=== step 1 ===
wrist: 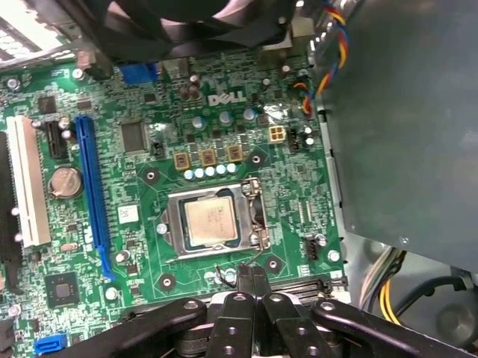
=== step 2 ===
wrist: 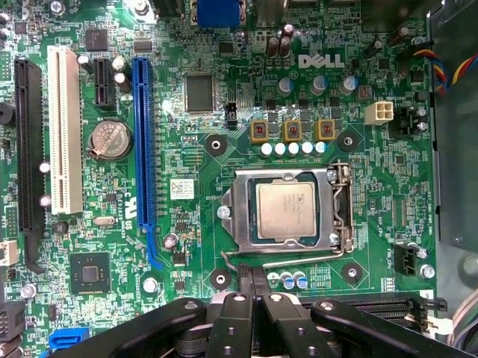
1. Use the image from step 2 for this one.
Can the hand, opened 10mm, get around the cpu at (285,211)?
no
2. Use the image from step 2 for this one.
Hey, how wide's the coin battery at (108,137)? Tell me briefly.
Probably around 23mm.
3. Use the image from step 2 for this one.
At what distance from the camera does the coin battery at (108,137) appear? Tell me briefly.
Close to 158mm.
